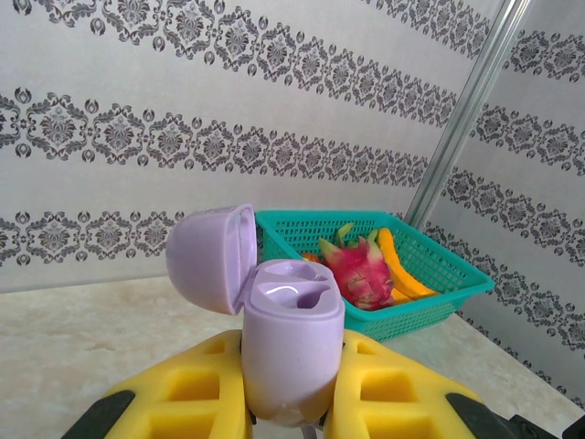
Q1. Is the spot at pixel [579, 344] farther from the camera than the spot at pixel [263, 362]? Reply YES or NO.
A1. YES

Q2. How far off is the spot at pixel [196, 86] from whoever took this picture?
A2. Roughly 0.43 metres from the viewpoint.

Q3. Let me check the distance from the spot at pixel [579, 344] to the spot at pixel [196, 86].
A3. Best guess: 0.73 metres.

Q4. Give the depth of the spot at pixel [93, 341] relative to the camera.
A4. That's 0.39 metres.

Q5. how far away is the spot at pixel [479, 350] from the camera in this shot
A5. Approximately 0.59 metres.

